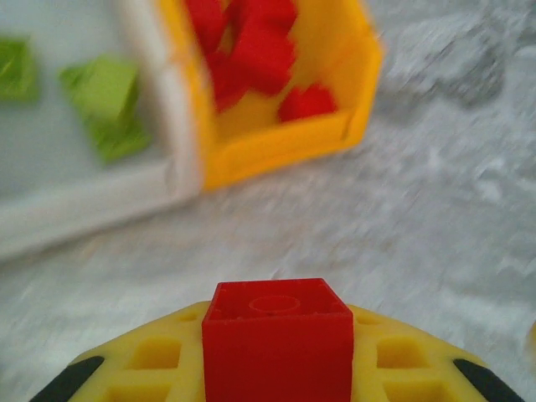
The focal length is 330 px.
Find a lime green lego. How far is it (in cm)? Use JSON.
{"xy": [18, 62], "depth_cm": 18.3}
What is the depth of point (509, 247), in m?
0.308
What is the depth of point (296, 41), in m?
0.252
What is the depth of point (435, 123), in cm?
30.7
